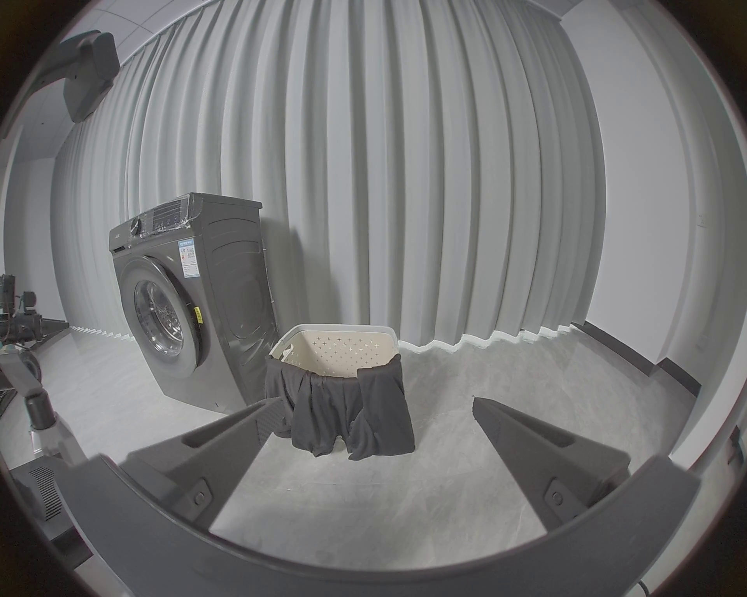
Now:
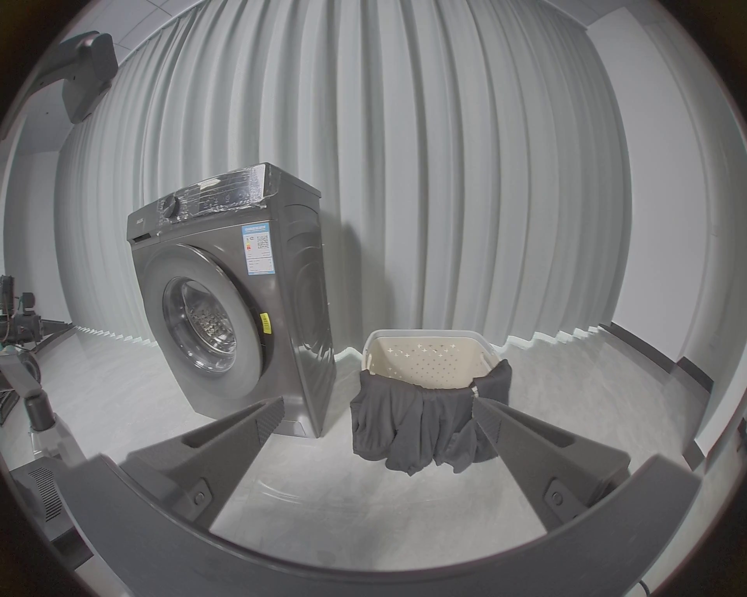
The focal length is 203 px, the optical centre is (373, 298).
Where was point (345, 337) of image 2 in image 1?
hidden
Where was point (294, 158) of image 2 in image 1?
[248, 171]
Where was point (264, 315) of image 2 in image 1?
[196, 309]
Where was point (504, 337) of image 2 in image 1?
[456, 335]
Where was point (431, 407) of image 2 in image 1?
[319, 392]
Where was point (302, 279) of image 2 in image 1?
[232, 280]
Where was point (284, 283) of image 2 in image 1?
[209, 284]
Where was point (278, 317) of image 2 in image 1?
[206, 311]
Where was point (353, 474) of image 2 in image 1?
[274, 451]
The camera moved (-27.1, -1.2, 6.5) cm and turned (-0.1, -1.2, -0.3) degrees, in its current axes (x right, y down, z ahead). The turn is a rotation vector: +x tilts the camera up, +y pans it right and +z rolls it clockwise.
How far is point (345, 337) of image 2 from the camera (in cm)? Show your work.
Same point in image 1: hidden, so can't triangulate
Estimated depth ≈ 111.4 cm
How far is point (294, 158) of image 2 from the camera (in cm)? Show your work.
Same point in image 1: (248, 171)
Lens distortion: too large to triangulate
Estimated depth ≈ 80.7 cm
